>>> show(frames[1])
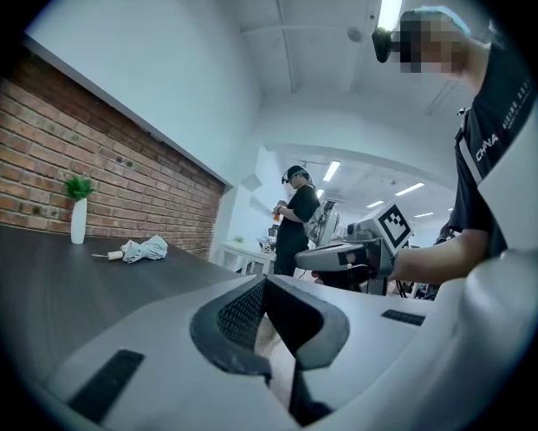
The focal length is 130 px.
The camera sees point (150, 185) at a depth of 27.1 inches.
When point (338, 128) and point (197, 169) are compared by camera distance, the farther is point (338, 128).
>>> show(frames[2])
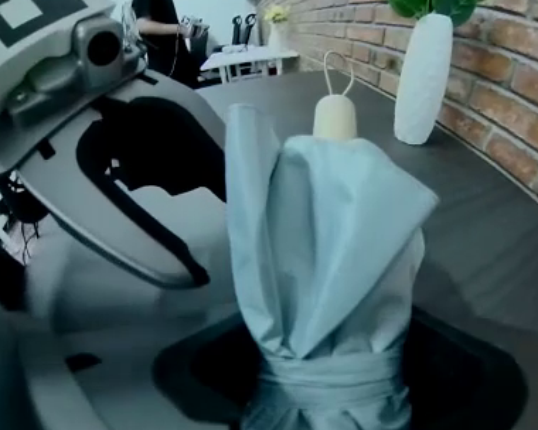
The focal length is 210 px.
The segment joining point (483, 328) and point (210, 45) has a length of 177.5 inches.
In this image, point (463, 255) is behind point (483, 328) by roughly 1.8 inches.
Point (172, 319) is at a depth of 7.9 inches.
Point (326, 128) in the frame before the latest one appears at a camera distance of 58.3 inches.
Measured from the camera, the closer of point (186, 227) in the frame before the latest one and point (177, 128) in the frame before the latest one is point (177, 128) in the frame before the latest one.
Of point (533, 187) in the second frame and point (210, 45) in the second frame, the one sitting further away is point (210, 45) in the second frame.
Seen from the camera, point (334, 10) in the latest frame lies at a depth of 23.2 inches.
